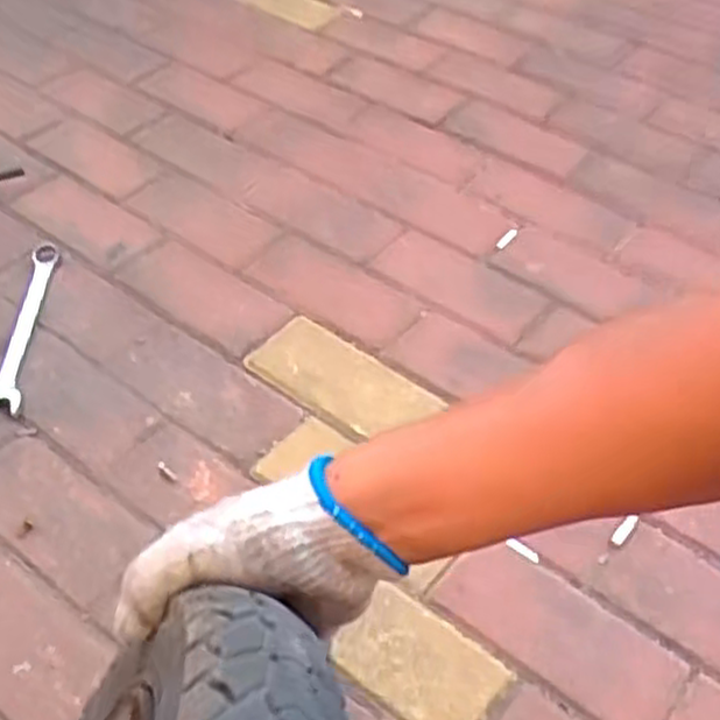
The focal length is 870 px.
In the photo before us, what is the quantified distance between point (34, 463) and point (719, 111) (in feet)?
3.080

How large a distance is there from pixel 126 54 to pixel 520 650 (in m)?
1.051

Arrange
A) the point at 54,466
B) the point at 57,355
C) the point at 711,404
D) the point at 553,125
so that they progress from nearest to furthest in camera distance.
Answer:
1. the point at 711,404
2. the point at 54,466
3. the point at 57,355
4. the point at 553,125

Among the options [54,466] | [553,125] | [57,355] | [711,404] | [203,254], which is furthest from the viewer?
[553,125]

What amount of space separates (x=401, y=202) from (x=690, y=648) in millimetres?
609

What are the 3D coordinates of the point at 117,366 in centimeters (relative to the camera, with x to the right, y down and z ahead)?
(-25.2, 0.6, 89.0)

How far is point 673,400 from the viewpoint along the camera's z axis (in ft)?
1.261

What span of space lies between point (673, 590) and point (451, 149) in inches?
25.61

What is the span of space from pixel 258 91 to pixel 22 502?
29.51 inches

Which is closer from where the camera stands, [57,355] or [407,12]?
[57,355]

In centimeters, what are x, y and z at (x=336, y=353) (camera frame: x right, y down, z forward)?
(-2.5, -0.6, 91.2)

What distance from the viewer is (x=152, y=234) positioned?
3.389ft

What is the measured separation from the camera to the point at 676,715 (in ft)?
2.215

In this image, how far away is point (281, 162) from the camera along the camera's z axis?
1.141m

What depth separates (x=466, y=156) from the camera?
1.177 meters

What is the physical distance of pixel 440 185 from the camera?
44.24 inches

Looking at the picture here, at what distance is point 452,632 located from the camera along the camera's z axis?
70.2 centimetres

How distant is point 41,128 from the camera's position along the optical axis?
123.7 cm

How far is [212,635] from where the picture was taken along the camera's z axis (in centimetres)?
31.7

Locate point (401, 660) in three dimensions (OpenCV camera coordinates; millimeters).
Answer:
(33, 237, 680)

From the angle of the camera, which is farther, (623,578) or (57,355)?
(57,355)

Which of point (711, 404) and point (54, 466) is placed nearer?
point (711, 404)

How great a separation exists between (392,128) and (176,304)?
0.434 metres
